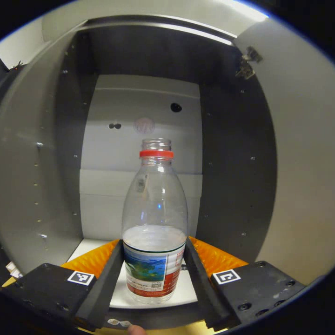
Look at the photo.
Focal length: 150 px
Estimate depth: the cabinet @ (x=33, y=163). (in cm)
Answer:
14.2 centimetres.
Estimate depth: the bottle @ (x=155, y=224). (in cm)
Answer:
10.5 centimetres.
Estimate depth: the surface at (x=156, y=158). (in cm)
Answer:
11.7 centimetres.
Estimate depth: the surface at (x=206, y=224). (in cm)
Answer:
36.9 centimetres.
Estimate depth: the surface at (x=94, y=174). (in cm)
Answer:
35.0 centimetres.
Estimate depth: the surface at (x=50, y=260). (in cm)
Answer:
14.5 centimetres.
